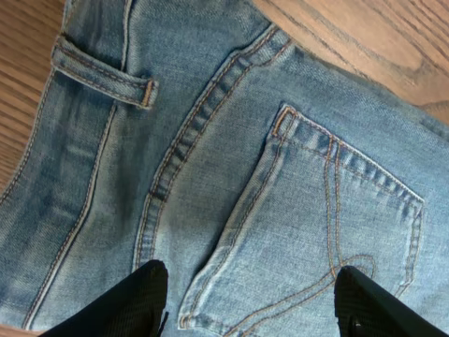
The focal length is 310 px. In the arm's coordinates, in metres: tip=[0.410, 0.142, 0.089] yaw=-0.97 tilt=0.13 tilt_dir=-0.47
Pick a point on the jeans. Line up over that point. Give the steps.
Jeans: pixel (228, 162)
Spot straight below the gripper: (239, 198)
Offset right in the image ≈ -0.005 m
Offset up in the image ≈ 0.018 m
Image right, in the arm's axes = (cos(yaw), sin(yaw)) = (cos(-0.97), sin(-0.97)) = (0.565, -0.825)
Image up, in the arm's axes = (-sin(yaw), cos(yaw)) = (0.825, 0.565)
Move = offset right × image right + offset up × image up = -0.005 × (0.565, -0.825) + 0.018 × (0.825, 0.565) = (0.012, 0.014) m
Goal = tip + move = (0.410, 0.142) + (0.012, 0.014) = (0.422, 0.156) m
Length of the move = √(0.012² + 0.014²) = 0.018 m
Lined up before the move (within 0.02 m)? 0.018 < 0.02, so yes
